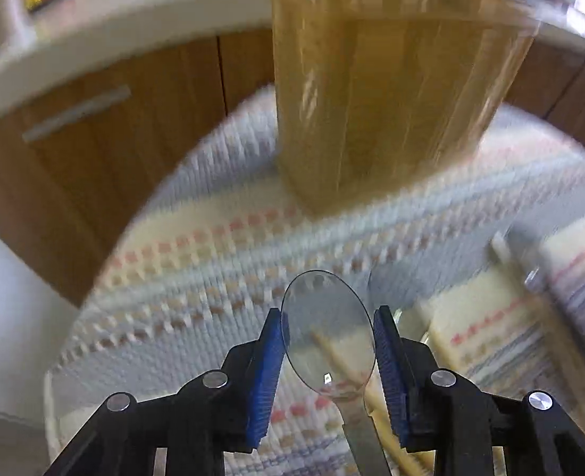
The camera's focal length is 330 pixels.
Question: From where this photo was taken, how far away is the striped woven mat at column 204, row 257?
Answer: 21.0 cm

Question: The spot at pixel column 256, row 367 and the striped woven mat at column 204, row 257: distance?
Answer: 13.4 cm

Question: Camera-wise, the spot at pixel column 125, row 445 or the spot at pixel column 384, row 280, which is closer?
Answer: The spot at pixel column 125, row 445

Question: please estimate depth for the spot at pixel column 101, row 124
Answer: 31.2 cm

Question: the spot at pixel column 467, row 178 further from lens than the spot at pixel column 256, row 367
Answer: Yes

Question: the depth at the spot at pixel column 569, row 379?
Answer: 15.2 cm

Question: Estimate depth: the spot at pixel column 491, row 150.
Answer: 26.7 cm

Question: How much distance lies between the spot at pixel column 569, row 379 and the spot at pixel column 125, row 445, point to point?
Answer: 25.6 cm

